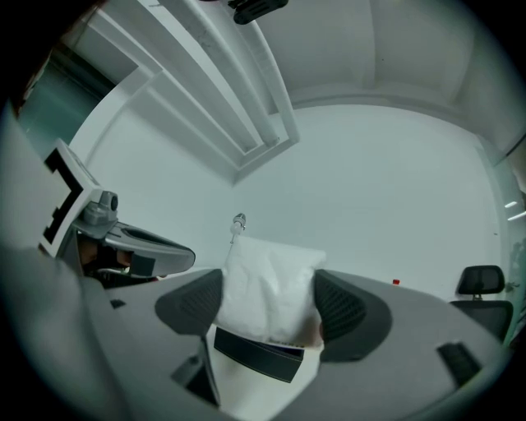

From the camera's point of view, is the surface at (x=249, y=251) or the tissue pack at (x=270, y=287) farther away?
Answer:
surface at (x=249, y=251)
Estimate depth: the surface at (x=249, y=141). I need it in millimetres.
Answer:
1099
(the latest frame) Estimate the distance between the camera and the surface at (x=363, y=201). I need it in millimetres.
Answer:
599
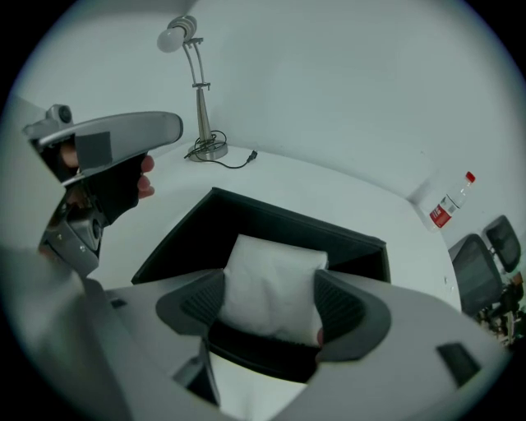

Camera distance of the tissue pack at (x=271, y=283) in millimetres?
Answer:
82
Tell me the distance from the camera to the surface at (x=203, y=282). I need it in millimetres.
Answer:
63
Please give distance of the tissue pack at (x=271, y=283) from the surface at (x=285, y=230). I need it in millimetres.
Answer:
61
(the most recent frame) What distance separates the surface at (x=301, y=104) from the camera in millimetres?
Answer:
312
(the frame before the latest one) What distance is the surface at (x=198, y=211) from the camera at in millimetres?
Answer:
797
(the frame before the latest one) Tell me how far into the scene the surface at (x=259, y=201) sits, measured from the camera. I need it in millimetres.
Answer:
900
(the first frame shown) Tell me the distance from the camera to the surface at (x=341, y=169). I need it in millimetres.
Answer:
714
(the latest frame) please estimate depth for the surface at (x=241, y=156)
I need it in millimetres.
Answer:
419
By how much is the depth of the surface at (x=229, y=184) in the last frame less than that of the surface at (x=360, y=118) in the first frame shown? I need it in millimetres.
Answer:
449
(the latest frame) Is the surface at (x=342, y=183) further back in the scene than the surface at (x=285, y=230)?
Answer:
yes
